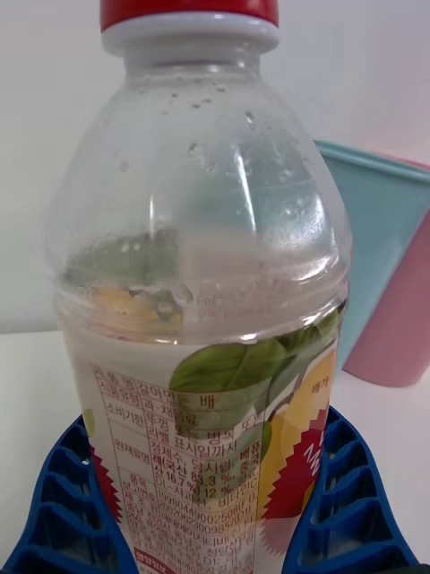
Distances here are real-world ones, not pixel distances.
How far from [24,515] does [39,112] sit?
0.881ft

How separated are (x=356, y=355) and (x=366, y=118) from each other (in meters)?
0.254

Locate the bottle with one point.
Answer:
[202, 314]

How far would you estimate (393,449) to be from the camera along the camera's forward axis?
12.11 inches

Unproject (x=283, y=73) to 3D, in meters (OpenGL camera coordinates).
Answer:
(0.062, 0.192, -0.312)

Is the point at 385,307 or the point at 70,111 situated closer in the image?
the point at 70,111

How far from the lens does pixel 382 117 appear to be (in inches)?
14.92

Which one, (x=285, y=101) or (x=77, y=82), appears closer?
(x=77, y=82)

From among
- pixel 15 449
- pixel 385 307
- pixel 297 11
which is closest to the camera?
pixel 15 449

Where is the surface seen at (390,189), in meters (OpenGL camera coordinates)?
(0.104, 0.059, -0.207)

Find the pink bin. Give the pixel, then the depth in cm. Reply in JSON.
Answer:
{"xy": [399, 314], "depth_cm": 34.6}

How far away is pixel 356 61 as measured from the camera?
0.334 metres

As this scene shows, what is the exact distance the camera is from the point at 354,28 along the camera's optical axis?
31.7 centimetres

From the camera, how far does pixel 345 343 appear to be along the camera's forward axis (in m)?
0.284

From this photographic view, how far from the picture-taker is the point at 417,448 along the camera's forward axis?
31.5 cm

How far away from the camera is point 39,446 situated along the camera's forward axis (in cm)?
24.0

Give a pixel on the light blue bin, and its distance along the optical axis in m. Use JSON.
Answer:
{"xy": [381, 242], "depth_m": 0.228}

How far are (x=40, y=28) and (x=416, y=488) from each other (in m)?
0.436

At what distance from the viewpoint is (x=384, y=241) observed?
22.9 cm

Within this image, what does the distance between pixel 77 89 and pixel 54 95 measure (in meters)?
0.017
